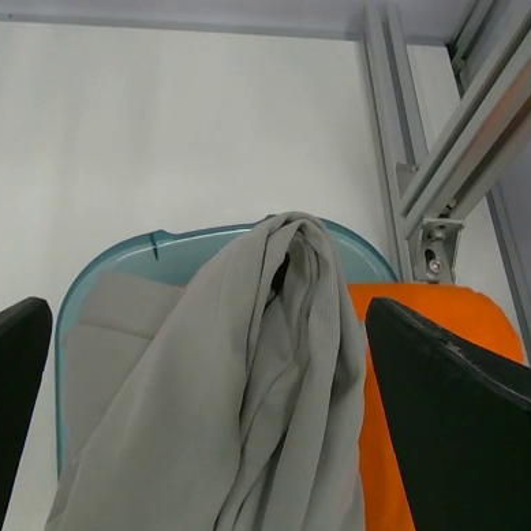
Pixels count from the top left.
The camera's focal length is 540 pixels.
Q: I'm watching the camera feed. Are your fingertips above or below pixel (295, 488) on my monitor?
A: above
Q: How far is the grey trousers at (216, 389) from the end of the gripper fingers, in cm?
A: 10.8 cm
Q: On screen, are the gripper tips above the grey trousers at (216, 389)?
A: yes
